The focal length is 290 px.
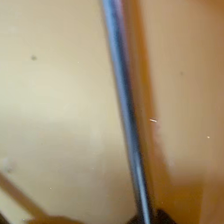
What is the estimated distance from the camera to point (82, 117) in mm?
83

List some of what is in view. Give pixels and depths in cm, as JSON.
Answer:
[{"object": "flat-blade screwdriver", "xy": [123, 77], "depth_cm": 7.1}]

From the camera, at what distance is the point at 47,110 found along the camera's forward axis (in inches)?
3.25

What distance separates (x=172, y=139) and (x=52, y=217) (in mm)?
54

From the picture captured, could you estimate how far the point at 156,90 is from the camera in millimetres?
75

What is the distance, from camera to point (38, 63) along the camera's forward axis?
2.87 inches

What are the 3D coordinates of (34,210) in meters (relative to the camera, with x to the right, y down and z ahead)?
(-0.025, 0.031, 0.110)

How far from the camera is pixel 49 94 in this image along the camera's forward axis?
0.258 ft

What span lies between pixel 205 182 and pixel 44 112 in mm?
53

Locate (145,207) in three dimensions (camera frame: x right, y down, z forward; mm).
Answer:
(11, 26, 90)

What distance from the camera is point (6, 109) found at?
8.3 cm

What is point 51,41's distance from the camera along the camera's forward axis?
0.226ft

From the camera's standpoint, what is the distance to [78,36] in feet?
0.222
